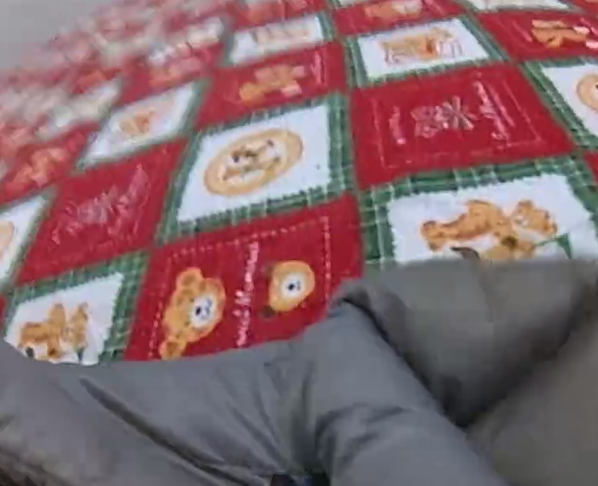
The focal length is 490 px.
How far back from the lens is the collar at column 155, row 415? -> about 5.0 inches
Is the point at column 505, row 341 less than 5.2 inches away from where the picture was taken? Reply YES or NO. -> YES
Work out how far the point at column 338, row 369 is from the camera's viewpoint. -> about 4.3 inches
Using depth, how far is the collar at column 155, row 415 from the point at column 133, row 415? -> about 0.3 inches
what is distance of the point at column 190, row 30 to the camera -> about 18.0 inches
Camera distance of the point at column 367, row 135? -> about 8.4 inches
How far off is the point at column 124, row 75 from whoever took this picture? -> about 16.4 inches
